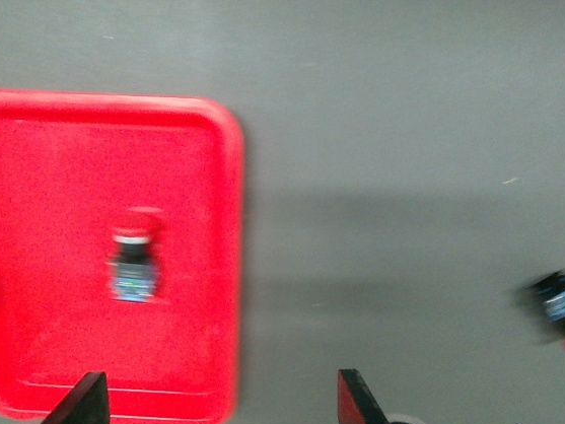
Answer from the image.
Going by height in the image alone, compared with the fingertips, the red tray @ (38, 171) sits higher.
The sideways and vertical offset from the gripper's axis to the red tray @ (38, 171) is 7in left and 5in up.
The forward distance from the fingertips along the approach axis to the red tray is 8in.
